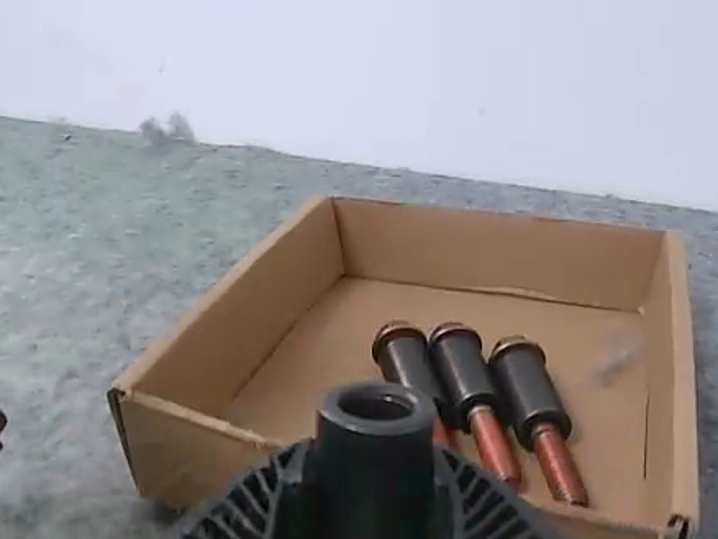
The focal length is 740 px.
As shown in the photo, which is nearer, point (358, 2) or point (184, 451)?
point (184, 451)

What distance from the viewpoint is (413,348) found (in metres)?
0.265

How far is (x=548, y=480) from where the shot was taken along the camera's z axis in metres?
0.217

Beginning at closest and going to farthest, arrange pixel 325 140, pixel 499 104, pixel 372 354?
pixel 372 354 < pixel 499 104 < pixel 325 140

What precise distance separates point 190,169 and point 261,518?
41.6 centimetres

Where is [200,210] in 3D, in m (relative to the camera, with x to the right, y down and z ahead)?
(-0.090, -0.033, 0.435)

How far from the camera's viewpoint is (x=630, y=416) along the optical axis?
0.249 m

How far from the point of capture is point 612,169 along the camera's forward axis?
1.399ft

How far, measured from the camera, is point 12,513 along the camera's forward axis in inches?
8.85

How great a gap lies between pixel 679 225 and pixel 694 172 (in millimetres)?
35

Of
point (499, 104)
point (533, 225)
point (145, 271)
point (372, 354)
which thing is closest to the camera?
point (372, 354)

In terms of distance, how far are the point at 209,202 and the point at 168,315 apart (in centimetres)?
12.6

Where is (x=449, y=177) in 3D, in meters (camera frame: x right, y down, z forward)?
(0.058, -0.058, 0.468)

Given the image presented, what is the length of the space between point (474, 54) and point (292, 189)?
0.438 feet

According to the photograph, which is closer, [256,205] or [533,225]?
[533,225]

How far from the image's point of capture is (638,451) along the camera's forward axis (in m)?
0.235

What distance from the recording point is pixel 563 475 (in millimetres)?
214

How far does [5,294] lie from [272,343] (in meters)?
0.141

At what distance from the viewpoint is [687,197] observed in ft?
1.360

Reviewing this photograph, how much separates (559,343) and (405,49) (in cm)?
22.9

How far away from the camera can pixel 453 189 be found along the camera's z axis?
1.480 feet

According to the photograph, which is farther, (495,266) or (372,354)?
(495,266)

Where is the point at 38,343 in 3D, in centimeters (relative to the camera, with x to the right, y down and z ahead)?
(-13.1, 3.1, 31.6)
